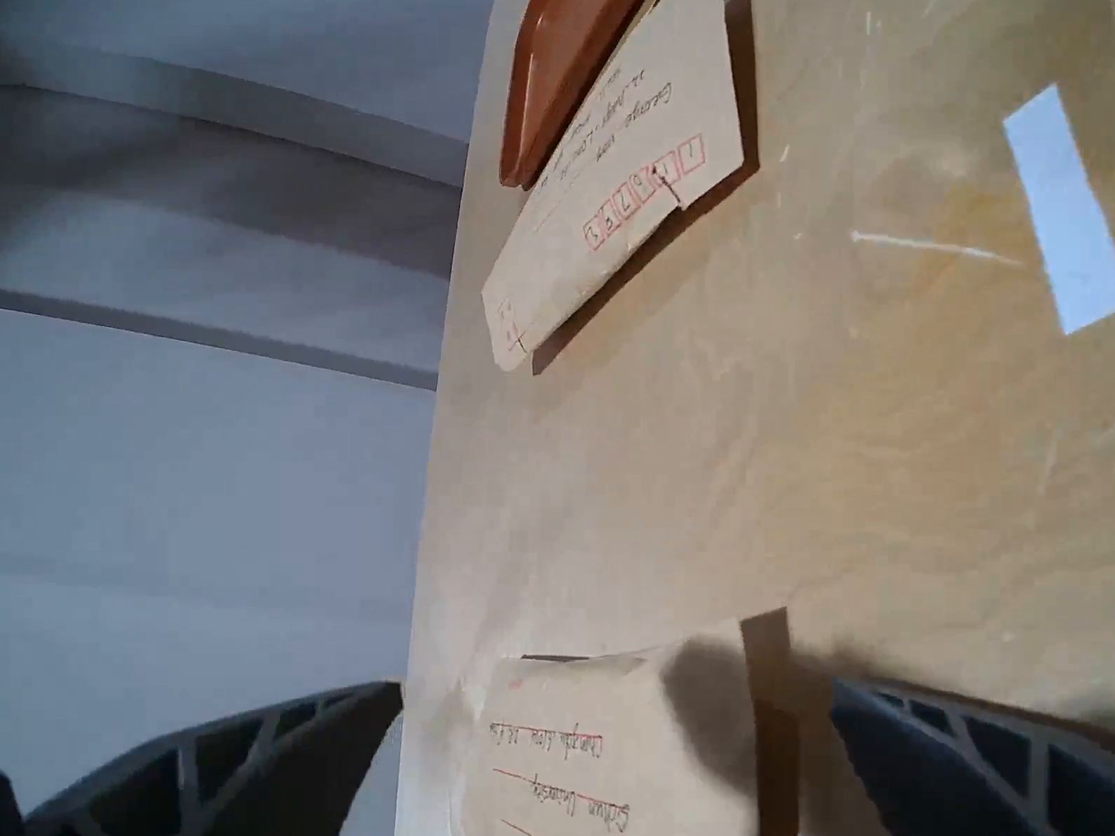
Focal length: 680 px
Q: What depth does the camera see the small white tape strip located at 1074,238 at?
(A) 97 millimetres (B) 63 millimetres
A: (A) 97 millimetres
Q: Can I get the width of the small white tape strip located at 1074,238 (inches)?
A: 0.4 inches
